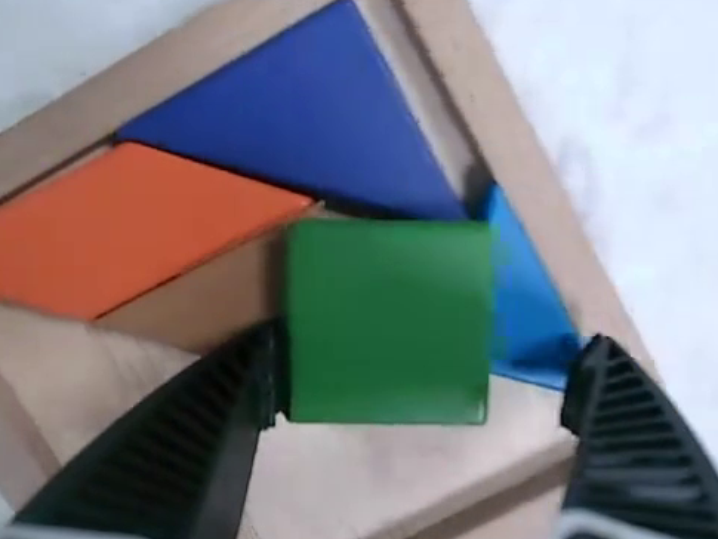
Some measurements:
Distance of the green square located at (390, 317) from the lens? Answer: 13.0 cm
Checking: how far is the dark blue triangle located at (295, 108) from my camera right now? Answer: 12.4 cm
Depth of the square wooden tray located at (129, 94) from the viewer? Answer: 12.3 cm
Please determine how far apart the green square located at (390, 317) and the orange parallelogram located at (107, 234) are. Answer: 5.7 cm
Depth to the orange parallelogram located at (107, 234), please. Answer: 12.8 cm
Tell me the distance between the camera and pixel (468, 265). Answer: 12.8 cm
Checking: how far is pixel (486, 453) from my camera right now? Answer: 14.9 cm
what is distance of pixel (364, 135) to the camera Answer: 12.6 cm
